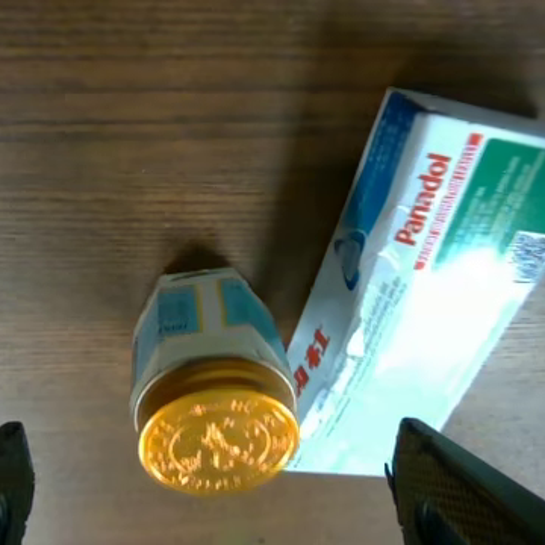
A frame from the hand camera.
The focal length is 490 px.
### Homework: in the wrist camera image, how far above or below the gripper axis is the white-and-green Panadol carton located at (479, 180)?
4.3 cm up

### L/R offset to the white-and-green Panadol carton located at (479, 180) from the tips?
6.0 cm right

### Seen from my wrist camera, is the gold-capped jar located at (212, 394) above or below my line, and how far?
0.8 cm up

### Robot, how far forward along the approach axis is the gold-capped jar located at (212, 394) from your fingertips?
0.6 cm

